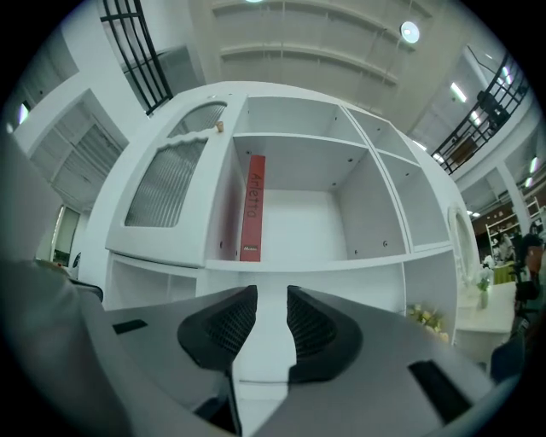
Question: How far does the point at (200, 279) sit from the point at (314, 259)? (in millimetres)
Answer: The distance is about 360 millimetres.

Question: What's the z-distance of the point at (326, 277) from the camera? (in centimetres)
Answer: About 40.1 centimetres from the camera.

